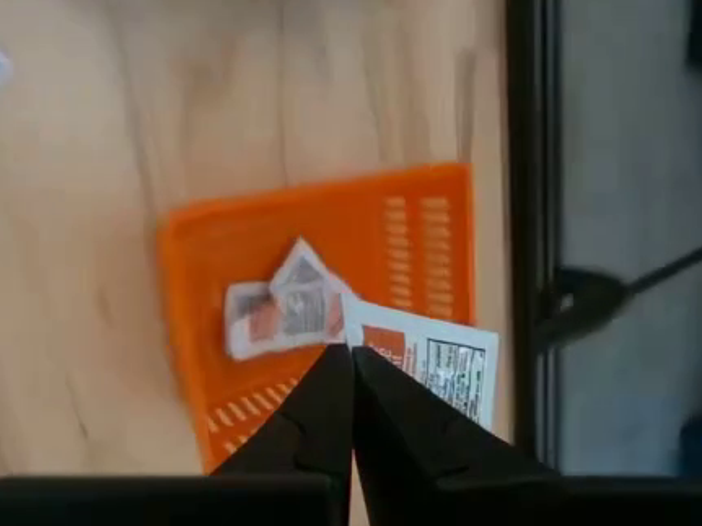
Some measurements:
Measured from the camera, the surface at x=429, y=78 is 13in away.
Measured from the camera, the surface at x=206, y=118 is 9in away.
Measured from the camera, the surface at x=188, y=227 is 9in away.
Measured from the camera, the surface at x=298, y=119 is 11in away.
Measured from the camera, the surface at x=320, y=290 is 11in away.
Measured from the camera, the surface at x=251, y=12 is 10in away.
